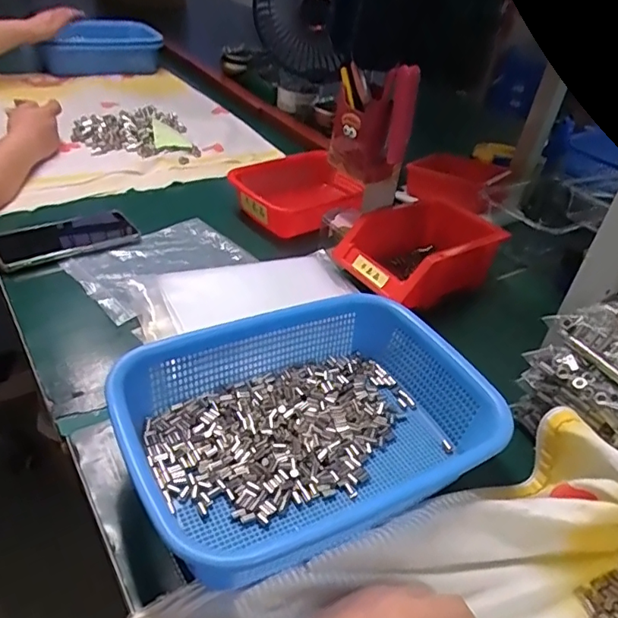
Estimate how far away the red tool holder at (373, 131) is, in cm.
61.1
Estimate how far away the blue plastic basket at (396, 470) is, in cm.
43.7
